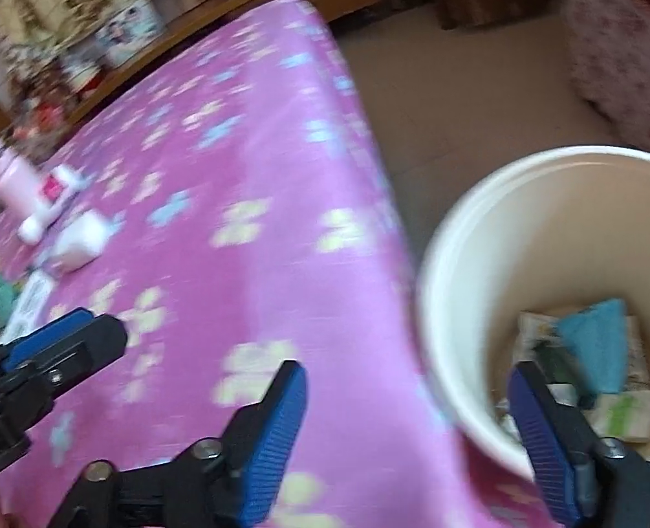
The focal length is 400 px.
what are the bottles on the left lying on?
a pinkish-purple flowered cover

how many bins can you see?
there's just one bin.

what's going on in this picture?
black and blue gripper fingers are over a bright floral-covered surface, next to an open bin with some rubbish in it.

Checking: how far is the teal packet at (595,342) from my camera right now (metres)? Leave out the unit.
0.359

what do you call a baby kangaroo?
a baby kangaroo is called a joey.

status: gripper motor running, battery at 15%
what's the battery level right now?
the battery is at 15%.

